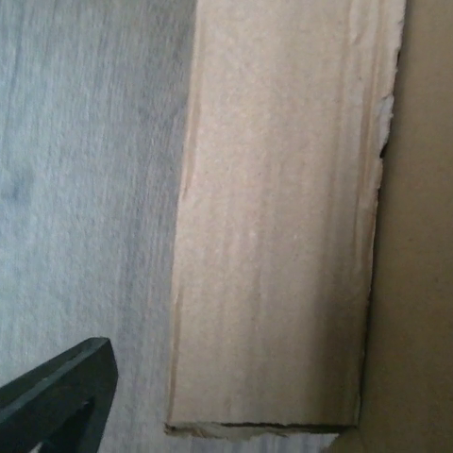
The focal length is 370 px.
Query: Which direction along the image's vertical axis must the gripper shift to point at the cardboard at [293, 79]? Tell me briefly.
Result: Up, in its own frame.
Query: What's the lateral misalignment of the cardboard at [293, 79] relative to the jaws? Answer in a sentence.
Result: I'd say 0.4 centimetres right.
